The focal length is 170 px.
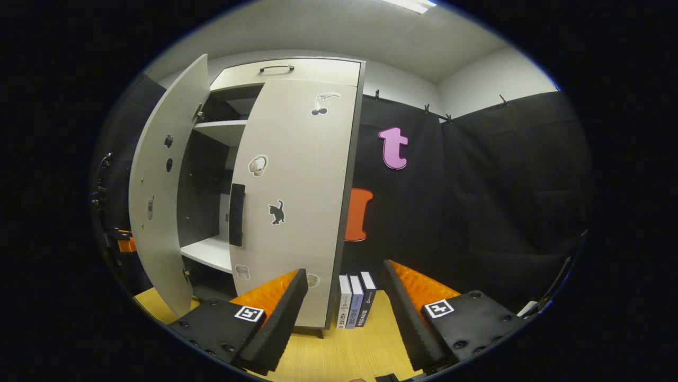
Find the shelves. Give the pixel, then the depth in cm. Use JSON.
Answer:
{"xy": [212, 252], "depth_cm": 40.4}

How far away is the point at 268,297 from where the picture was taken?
85 mm

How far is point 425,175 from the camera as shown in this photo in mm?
978

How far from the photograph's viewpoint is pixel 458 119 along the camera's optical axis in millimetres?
889

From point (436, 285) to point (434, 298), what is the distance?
0.055 feet

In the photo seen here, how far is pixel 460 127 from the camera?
2.851 ft

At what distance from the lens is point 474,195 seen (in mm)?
735

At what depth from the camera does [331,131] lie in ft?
1.172

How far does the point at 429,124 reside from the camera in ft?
3.331

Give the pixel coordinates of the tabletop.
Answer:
(350, 350)

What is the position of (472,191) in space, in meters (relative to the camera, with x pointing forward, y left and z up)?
(0.753, -0.760, 0.026)

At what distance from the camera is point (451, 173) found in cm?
92.6

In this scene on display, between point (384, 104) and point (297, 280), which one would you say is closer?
point (297, 280)

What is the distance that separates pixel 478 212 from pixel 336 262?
83.9 centimetres

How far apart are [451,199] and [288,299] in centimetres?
109.2

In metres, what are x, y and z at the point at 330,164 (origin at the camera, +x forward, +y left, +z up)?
(0.353, 0.021, 0.075)

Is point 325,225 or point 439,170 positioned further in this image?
point 439,170

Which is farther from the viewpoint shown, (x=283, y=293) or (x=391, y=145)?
(x=391, y=145)

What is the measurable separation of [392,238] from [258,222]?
2.709 feet
